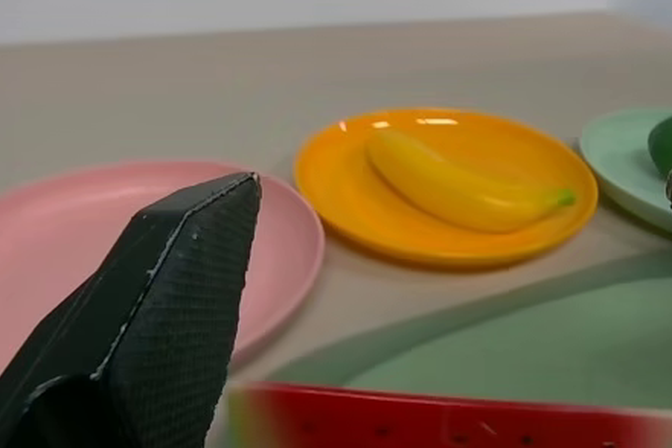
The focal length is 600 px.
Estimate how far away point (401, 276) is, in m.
0.313
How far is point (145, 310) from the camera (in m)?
0.062
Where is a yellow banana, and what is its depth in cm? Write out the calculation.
Location: (477, 201)
Opposite edges: (452, 223), (471, 170)
Size in the image = sqrt((471 - 452)**2 + (223 - 170)**2) = 56 px
Physical size ~ 3.6 cm
Depth = focal length * physical size / size in the image = 600 * 3.6 / 56 = 38.6 cm
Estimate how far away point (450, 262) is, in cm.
31.6
